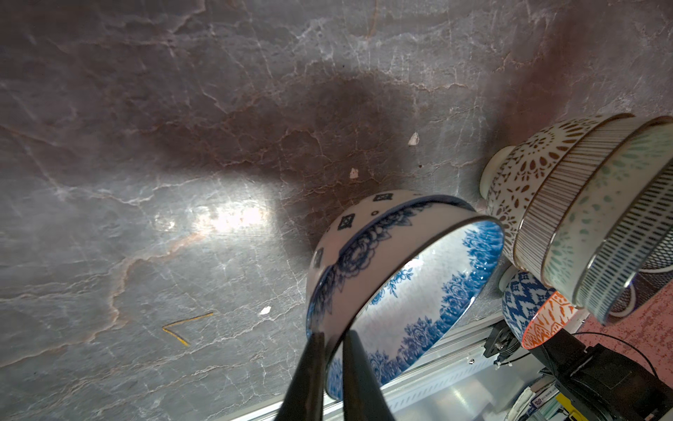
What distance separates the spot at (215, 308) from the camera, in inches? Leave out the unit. 6
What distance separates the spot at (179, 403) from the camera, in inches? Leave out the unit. 7
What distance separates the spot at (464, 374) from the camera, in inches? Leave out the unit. 16
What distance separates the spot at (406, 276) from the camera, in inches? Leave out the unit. 7
